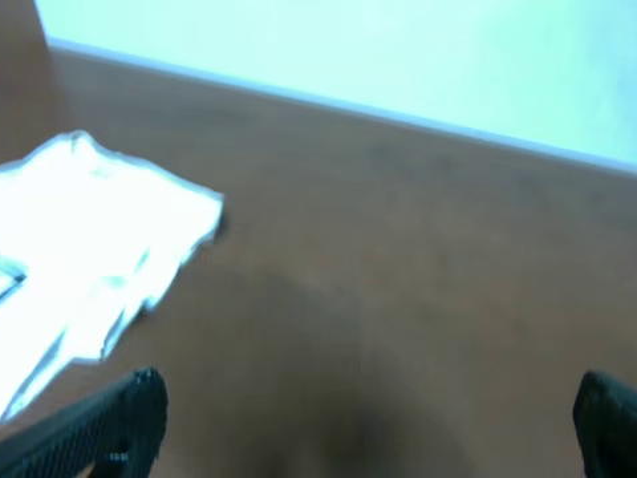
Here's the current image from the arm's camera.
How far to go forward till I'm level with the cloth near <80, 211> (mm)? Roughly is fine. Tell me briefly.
The cloth: 244 mm.
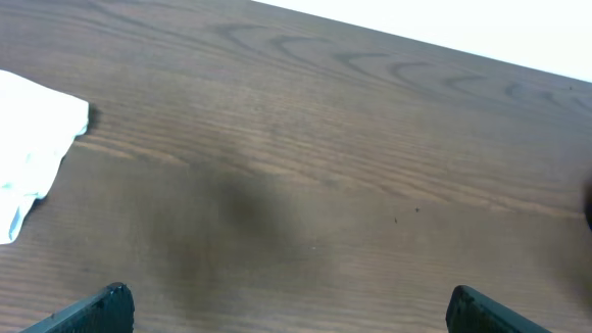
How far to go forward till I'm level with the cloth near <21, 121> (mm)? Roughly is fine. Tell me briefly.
The cloth: 246 mm.
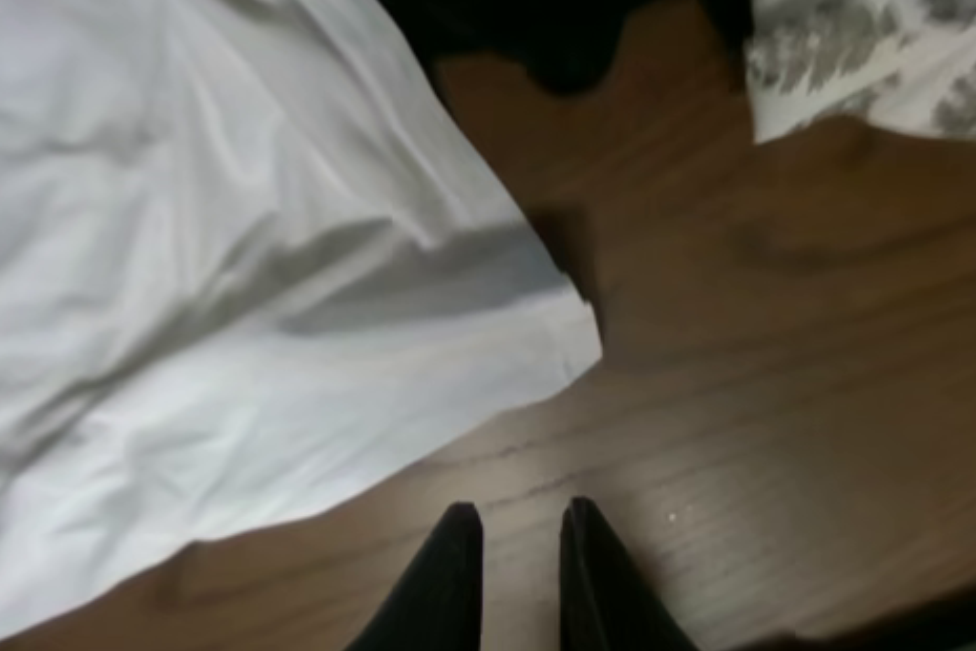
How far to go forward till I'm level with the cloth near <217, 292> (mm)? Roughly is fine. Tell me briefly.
The cloth near <217, 292>: 185 mm.
